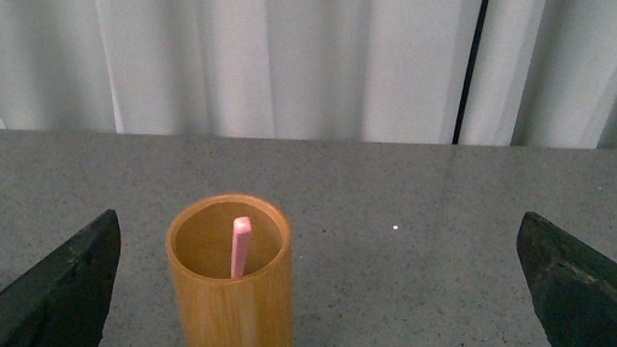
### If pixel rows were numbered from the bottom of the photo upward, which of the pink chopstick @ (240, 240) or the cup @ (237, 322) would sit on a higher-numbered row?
the pink chopstick

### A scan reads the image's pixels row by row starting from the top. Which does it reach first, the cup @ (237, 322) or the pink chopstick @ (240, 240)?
the pink chopstick

